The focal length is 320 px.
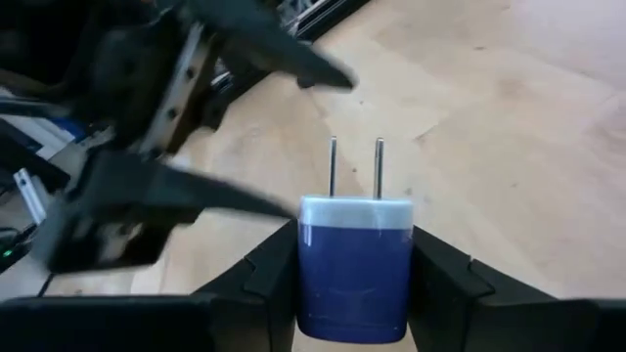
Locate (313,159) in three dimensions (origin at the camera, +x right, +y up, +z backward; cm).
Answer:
(-0.1, 1.5, -27.1)

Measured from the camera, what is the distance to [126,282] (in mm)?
311

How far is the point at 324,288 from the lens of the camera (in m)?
0.077

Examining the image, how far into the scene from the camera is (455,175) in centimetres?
18.3

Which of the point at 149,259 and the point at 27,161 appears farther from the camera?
the point at 27,161

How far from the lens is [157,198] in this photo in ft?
0.403

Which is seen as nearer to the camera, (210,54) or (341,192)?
(210,54)

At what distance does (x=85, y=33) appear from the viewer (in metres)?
0.128

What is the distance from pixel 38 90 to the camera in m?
0.129

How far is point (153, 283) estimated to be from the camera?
284 millimetres

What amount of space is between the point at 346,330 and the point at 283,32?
10.2cm

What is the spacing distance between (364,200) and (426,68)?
23.1 centimetres

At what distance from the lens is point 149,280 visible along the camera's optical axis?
291 millimetres

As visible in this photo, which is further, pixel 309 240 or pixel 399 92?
pixel 399 92

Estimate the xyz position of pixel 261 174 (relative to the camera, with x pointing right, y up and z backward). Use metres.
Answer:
(-0.051, 0.003, -0.303)

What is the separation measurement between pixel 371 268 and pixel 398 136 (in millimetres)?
171

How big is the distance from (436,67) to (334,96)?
4.15 inches

